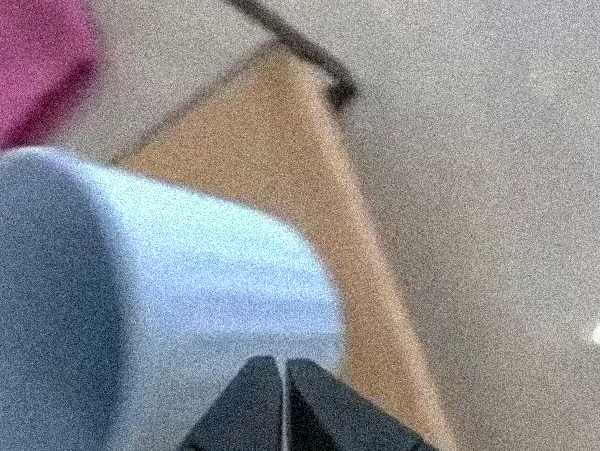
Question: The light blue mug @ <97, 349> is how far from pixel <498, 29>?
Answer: About 169 mm

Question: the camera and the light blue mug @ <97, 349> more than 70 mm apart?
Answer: Yes

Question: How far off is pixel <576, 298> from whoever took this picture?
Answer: About 205 mm

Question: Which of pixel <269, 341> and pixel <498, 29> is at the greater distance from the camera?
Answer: Pixel <498, 29>

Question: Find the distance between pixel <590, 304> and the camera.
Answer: About 203 mm

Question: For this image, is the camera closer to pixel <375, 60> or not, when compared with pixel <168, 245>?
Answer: No

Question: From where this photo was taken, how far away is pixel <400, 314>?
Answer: About 189 mm

